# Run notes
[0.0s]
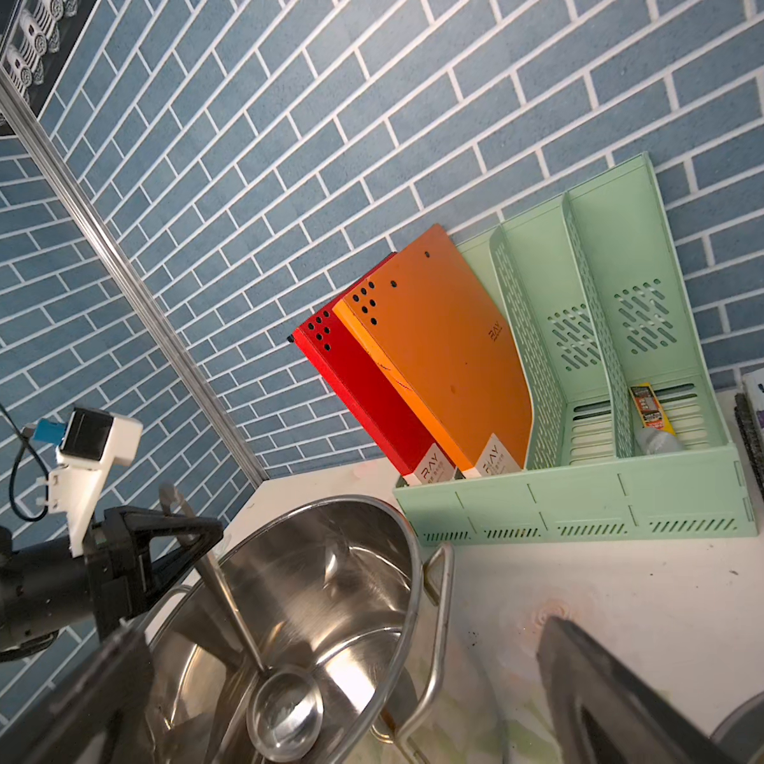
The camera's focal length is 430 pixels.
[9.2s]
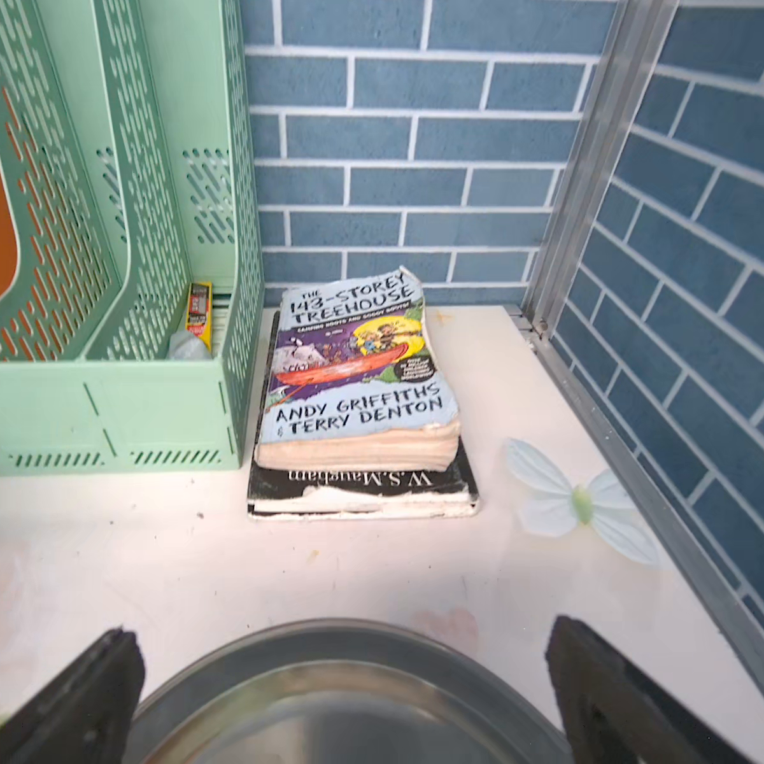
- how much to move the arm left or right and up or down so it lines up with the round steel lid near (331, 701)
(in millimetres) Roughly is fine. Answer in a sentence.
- Go 2 mm to the left and 127 mm down.
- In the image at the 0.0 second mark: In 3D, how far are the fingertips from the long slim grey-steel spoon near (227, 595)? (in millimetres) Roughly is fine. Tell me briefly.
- About 325 mm.
